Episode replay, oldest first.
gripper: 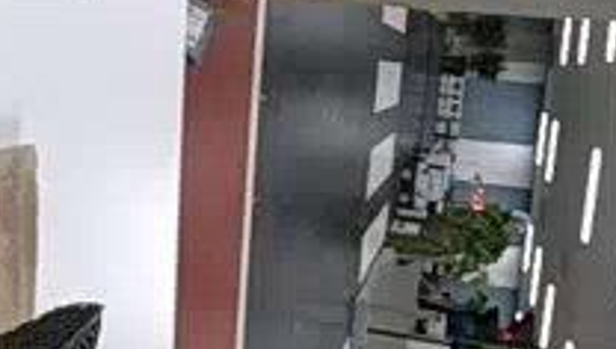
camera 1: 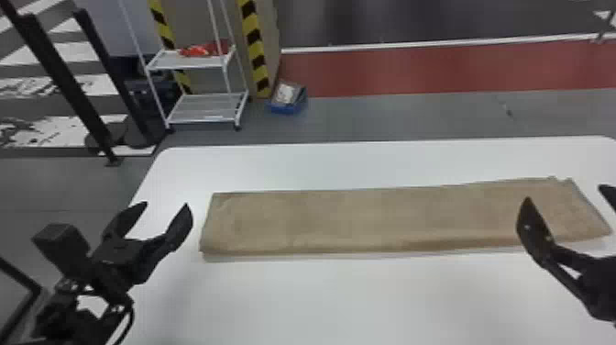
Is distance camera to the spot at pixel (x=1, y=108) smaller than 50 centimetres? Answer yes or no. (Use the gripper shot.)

yes

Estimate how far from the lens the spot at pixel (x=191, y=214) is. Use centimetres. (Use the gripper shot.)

about 260 centimetres

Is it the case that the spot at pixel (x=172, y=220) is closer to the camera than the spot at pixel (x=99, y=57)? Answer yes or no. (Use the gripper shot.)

no

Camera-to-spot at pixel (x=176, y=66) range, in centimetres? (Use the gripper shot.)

about 49 centimetres

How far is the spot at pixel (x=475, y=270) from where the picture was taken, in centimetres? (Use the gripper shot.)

about 912 centimetres

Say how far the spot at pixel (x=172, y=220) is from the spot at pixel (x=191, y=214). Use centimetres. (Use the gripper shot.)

about 211 centimetres

